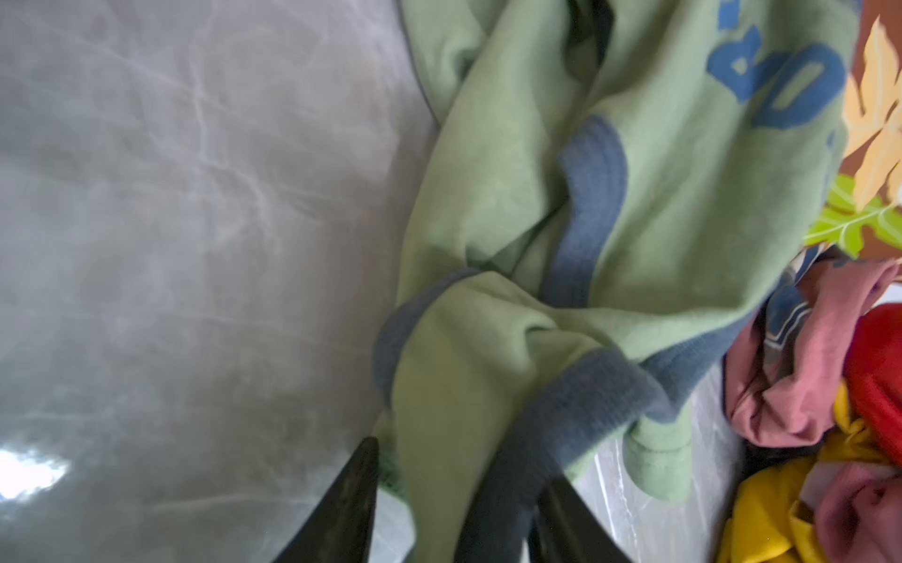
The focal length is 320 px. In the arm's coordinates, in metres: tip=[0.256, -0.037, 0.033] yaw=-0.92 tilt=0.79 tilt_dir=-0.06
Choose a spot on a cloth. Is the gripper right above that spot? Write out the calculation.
Cloth: at (621, 192)
Spot straight below the gripper: (408, 434)
Error right in the image ≈ 0.042 m
Error up in the image ≈ 0.075 m
Image right, in the arm's axes = (cos(yaw), sin(yaw)) = (cos(-0.92), sin(-0.92)) = (0.606, -0.796)
Image up, in the arm's axes = (-sin(yaw), cos(yaw)) = (0.796, 0.606)
Move = error right × image right + error up × image up = 0.042 × (0.606, -0.796) + 0.075 × (0.796, 0.606) = (0.085, 0.012) m
Target = tip + move = (0.256, -0.037) + (0.085, 0.012) = (0.341, -0.025) m
Length of the move = √(0.085² + 0.012²) = 0.086 m
Lined up (within 0.02 m)? 0.086 ≥ 0.02, so no
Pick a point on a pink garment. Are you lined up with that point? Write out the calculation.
Pink garment: at (784, 362)
Spot straight below the gripper: (408, 434)
Error right in the image ≈ 0.295 m
Error up in the image ≈ 0.005 m
Image right, in the arm's axes = (cos(yaw), sin(yaw)) = (cos(-0.92), sin(-0.92)) = (0.606, -0.796)
Image up, in the arm's axes = (-sin(yaw), cos(yaw)) = (0.796, 0.606)
Move = error right × image right + error up × image up = 0.295 × (0.606, -0.796) + 0.005 × (0.796, 0.606) = (0.183, -0.232) m
Target = tip + move = (0.256, -0.037) + (0.183, -0.232) = (0.439, -0.269) m
Length of the move = √(0.183² + (-0.232)²) = 0.295 m
Lined up (within 0.02 m)? 0.295 ≥ 0.02, so no
